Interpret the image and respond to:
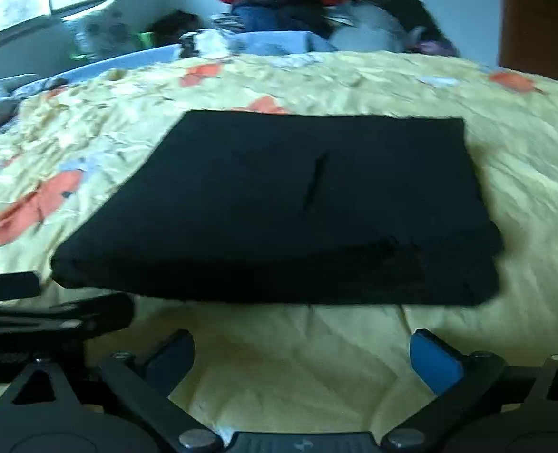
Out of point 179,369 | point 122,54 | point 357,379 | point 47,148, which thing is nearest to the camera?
point 179,369

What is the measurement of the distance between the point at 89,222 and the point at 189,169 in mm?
89

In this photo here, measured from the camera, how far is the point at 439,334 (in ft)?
0.504

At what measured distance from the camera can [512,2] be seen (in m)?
1.572

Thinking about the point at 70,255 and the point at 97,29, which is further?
the point at 97,29

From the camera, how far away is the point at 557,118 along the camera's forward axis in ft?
1.102

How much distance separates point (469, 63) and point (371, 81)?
249mm

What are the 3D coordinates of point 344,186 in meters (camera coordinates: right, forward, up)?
(0.040, 0.218, 0.025)

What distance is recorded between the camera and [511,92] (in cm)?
41.3

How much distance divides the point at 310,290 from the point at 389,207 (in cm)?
6.6

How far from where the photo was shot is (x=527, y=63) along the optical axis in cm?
175.3

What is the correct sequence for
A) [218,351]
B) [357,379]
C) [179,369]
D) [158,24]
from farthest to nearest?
[158,24] → [218,351] → [357,379] → [179,369]

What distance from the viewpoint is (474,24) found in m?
1.822

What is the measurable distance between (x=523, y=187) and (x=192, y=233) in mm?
246

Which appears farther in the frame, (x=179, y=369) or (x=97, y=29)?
(x=97, y=29)

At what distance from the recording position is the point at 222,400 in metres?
0.144

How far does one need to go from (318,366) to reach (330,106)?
0.330m

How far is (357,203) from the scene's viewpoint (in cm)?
20.3

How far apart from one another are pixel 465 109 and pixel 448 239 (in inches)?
11.33

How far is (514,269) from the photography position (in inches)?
6.85

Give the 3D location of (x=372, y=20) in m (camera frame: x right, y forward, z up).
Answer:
(0.505, 1.740, 1.186)

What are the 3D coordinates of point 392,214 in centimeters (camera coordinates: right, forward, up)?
(6.1, 18.8, 0.7)

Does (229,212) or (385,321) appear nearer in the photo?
(385,321)
